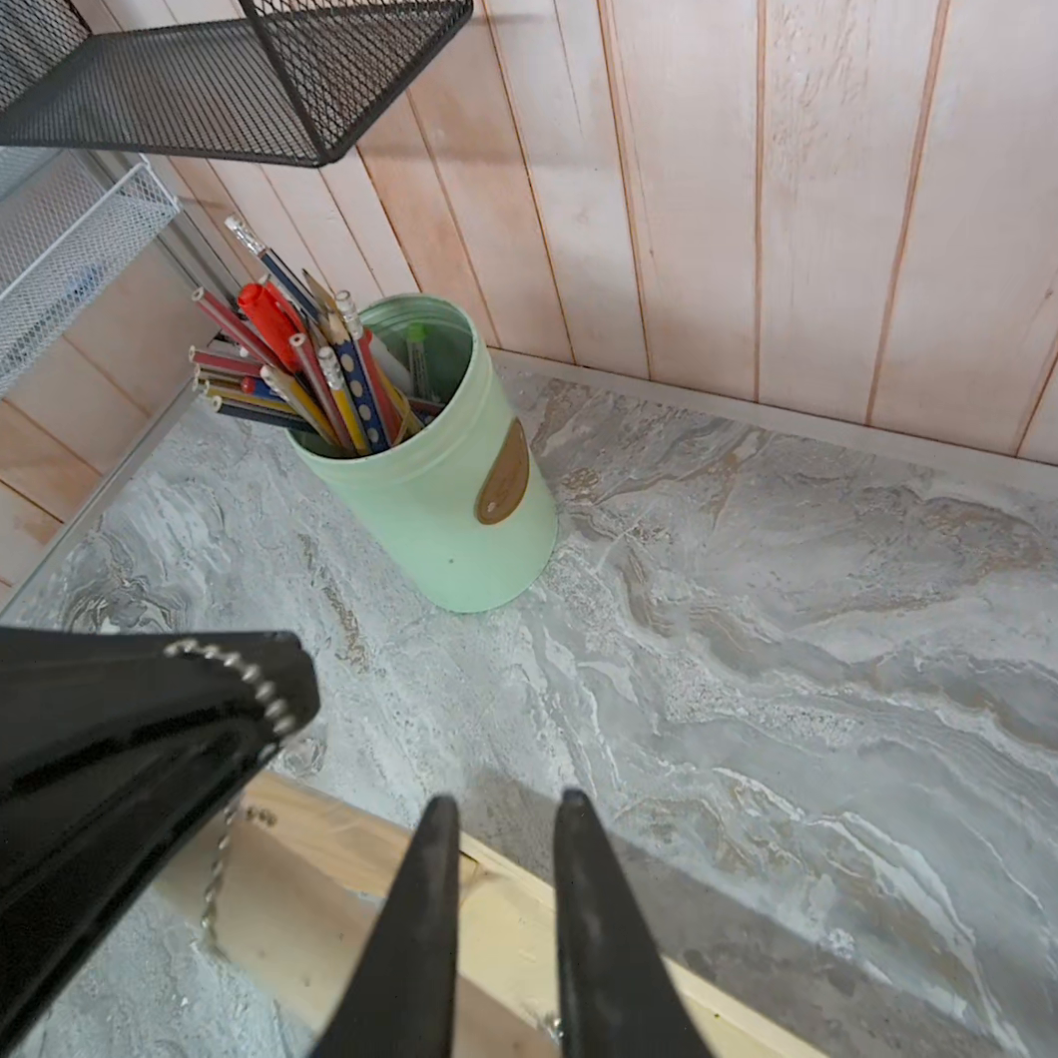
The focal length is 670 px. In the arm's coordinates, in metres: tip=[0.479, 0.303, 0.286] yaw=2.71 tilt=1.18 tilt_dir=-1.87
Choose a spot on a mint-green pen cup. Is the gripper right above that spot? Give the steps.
Mint-green pen cup: at (467, 536)
Spot straight below the gripper: (705, 976)
Error right in the image ≈ -0.086 m
Error up in the image ≈ 0.175 m
Image right, in the arm's axes = (cos(yaw), sin(yaw)) = (cos(2.71), sin(2.71)) = (-0.908, 0.418)
Image up, in the arm's axes = (-sin(yaw), cos(yaw)) = (-0.418, -0.908)
Move = error right × image right + error up × image up = -0.086 × (-0.908, 0.418) + 0.175 × (-0.418, -0.908) = (0.005, -0.195) m
New position = tip + move = (0.479, 0.303) + (0.005, -0.195) = (0.484, 0.108) m
Distance to move = √(0.005² + (-0.195)²) = 0.195 m
Lined up (within 0.02 m)? 0.195 ≥ 0.02, so no
